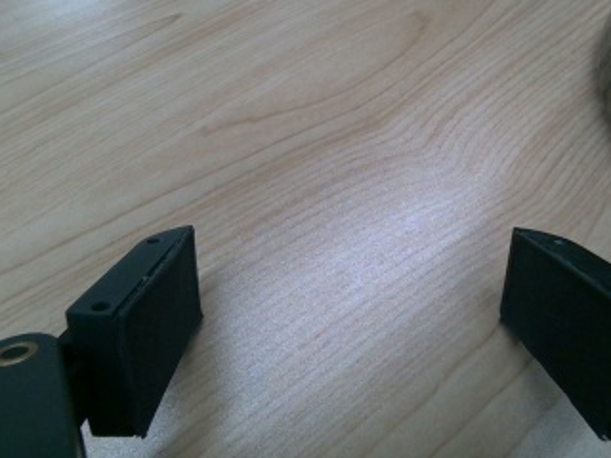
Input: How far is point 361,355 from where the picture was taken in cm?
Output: 10 centimetres
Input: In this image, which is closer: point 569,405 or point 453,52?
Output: point 569,405
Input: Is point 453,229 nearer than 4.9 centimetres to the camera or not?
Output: no
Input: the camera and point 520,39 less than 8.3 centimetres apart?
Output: no
